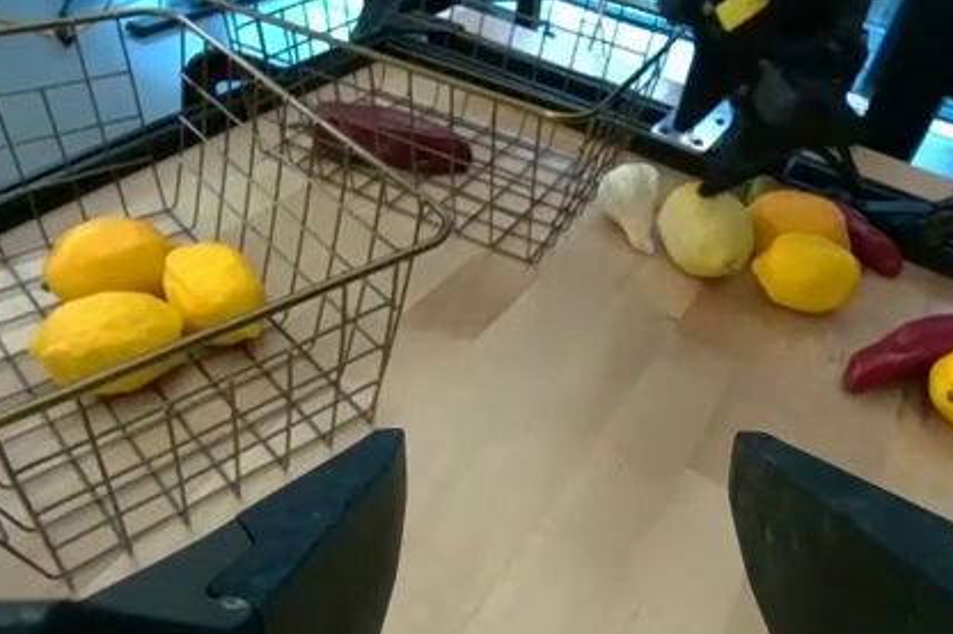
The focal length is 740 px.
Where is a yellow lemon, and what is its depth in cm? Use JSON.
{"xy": [807, 268], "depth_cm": 47.9}
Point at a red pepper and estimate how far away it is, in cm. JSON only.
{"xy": [892, 360], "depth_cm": 44.2}
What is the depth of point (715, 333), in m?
0.477
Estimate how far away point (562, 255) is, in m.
0.522
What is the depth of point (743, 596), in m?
0.340
